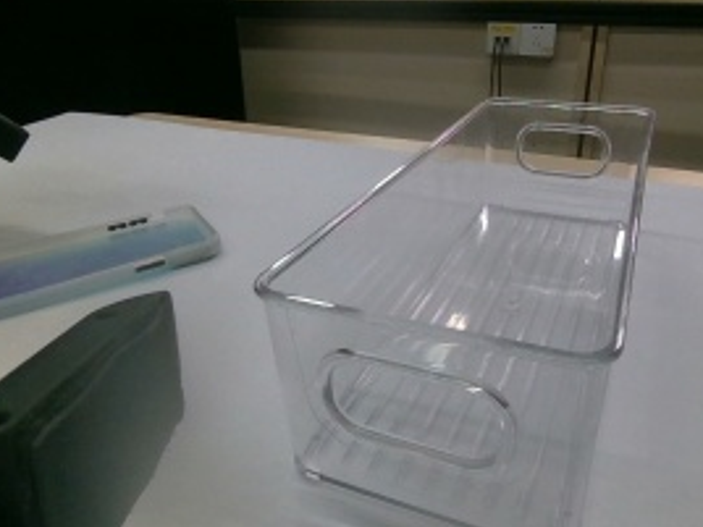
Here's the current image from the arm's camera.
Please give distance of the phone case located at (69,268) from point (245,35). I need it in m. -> 1.59
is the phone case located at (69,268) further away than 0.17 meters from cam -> Yes.
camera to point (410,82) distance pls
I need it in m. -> 1.60
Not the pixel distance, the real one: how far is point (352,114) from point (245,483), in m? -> 1.62
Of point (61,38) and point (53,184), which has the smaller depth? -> point (53,184)
